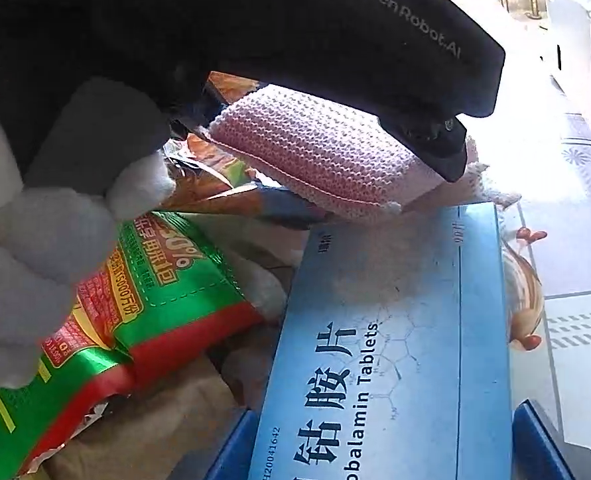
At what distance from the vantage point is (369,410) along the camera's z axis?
0.339ft

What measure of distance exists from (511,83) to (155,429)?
306 millimetres

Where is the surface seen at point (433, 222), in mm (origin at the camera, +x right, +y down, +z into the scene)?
(51, -7, 148)

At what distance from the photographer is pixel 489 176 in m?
0.193

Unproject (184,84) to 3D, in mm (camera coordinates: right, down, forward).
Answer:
(-24, -33, 80)

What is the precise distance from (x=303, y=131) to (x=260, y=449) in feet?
0.368

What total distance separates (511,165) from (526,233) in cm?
5.2

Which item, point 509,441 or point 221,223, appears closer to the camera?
point 509,441

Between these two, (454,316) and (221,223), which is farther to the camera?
(221,223)

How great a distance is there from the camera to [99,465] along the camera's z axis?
12.5 cm

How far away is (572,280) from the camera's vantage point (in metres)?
0.133

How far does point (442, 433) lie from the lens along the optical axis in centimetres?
9.0

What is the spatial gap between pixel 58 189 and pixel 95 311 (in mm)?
80

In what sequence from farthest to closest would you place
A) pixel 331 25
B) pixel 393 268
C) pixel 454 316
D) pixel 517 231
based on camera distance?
pixel 517 231, pixel 393 268, pixel 454 316, pixel 331 25

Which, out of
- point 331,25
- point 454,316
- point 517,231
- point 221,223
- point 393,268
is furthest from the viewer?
point 221,223

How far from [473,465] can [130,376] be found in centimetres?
11.5

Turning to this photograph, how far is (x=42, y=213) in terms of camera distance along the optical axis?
0.080m

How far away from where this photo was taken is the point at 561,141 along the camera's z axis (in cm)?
19.3

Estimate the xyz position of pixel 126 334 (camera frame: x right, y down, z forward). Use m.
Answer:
(-0.064, 0.032, 0.141)

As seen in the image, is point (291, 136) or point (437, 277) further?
point (291, 136)

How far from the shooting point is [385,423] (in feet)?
0.324

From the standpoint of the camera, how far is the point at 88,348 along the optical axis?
13.3cm

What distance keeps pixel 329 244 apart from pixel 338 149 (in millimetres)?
38
